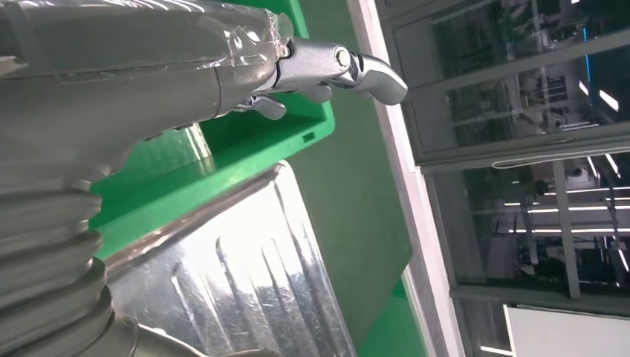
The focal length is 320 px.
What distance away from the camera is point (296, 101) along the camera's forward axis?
35.8 centimetres
